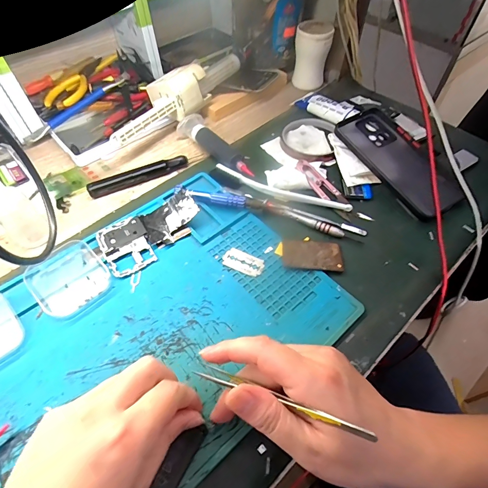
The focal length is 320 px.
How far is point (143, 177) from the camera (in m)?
0.397
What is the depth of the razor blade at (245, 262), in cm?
33.2
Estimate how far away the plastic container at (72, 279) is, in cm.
31.4
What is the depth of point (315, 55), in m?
0.483
